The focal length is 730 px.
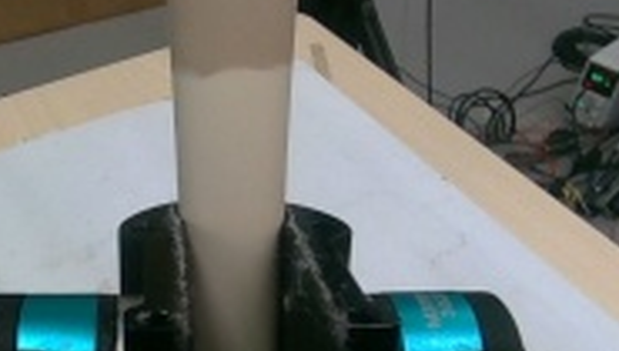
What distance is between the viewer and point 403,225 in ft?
1.727

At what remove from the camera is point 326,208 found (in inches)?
21.00

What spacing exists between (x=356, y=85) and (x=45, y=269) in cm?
33.8

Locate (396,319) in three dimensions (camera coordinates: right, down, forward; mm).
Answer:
(9, 15, 79)

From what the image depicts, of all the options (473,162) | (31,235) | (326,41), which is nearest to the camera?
(31,235)

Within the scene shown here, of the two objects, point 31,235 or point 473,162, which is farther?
point 473,162

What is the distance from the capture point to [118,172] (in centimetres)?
54.6

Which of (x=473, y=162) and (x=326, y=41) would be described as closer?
(x=473, y=162)

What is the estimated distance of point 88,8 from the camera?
81.63 inches

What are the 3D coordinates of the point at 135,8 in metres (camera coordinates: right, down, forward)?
(-0.518, -0.498, 2.153)

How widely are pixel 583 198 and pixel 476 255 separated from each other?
112.9cm

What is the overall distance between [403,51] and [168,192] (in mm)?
1580

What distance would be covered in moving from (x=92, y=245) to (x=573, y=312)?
308 mm

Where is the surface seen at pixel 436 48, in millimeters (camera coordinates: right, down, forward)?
(319, -330, 2065)

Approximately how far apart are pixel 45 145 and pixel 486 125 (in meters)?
1.345

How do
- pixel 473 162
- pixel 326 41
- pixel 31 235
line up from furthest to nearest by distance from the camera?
pixel 326 41 > pixel 473 162 > pixel 31 235

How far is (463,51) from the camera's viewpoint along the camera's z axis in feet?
6.764

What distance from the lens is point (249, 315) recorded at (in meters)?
0.095

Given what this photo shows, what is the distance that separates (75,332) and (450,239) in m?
0.460

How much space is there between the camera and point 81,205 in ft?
1.685

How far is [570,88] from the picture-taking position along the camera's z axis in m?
1.944

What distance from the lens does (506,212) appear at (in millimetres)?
558
